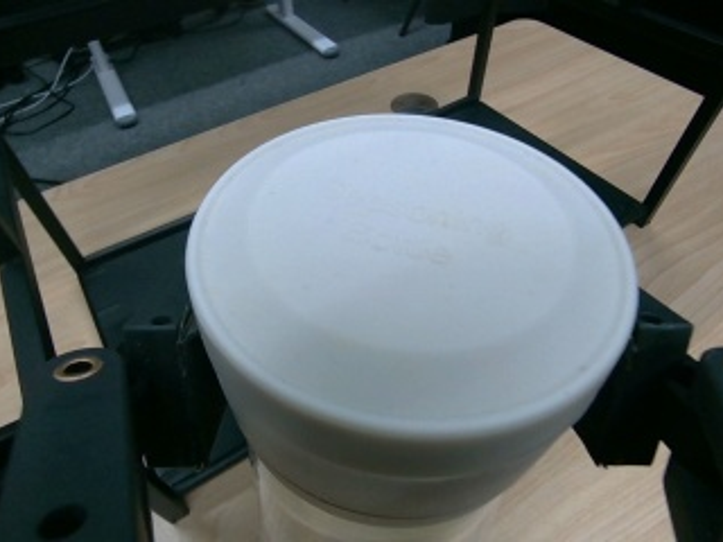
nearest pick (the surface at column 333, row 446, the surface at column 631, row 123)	the surface at column 333, row 446
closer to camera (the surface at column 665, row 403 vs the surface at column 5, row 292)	the surface at column 665, row 403
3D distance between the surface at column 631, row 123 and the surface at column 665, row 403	50.1 cm
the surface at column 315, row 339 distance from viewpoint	6.3 cm
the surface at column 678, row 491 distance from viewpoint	7.3 cm
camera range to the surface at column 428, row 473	6.2 cm
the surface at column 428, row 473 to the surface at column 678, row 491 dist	4.0 cm
